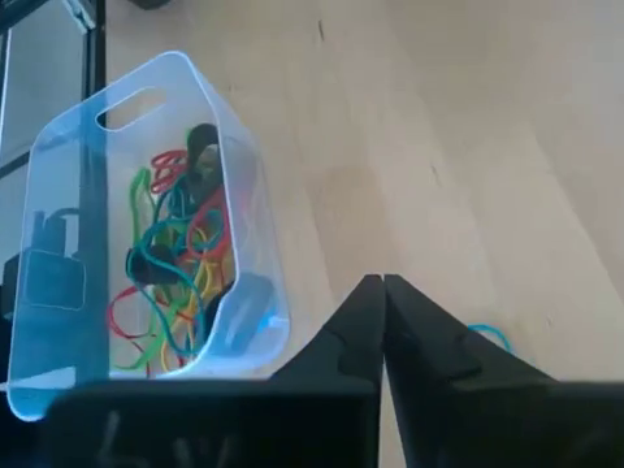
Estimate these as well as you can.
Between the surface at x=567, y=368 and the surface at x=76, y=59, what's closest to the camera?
the surface at x=567, y=368
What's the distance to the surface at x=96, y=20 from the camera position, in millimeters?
481 millimeters
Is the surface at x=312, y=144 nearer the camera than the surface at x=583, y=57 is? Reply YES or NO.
NO
